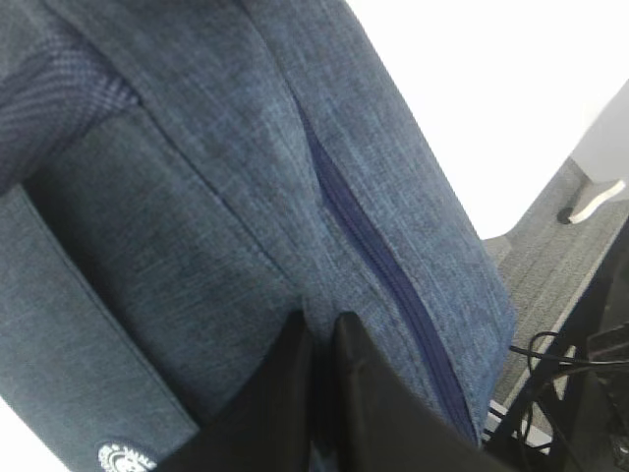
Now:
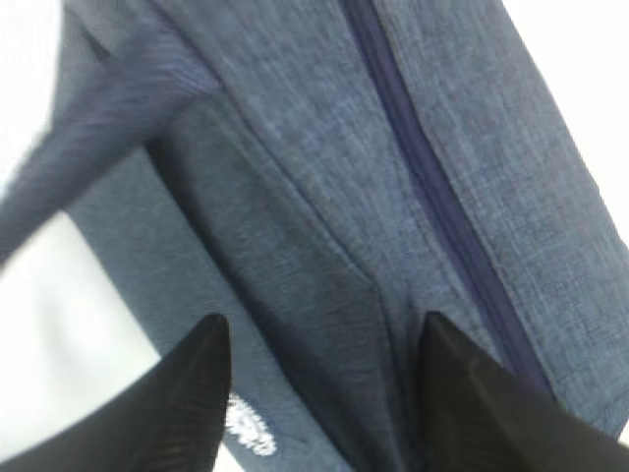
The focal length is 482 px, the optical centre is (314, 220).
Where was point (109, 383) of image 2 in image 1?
out of view
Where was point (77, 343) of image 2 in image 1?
out of view
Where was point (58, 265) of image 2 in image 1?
out of view
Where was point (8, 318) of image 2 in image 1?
out of view
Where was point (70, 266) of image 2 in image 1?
out of view
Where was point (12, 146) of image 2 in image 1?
out of view
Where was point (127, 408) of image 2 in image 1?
on the gripper
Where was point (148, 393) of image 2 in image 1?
on the gripper
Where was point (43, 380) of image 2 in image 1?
out of view
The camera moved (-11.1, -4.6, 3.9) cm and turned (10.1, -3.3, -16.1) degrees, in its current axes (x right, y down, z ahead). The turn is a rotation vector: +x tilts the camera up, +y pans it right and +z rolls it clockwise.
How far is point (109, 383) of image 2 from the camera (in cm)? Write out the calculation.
In image 1: out of view, so can't triangulate
Depth: about 24.2 cm
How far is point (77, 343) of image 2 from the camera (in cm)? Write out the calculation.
In image 1: out of view, so can't triangulate
Depth: about 24.0 cm
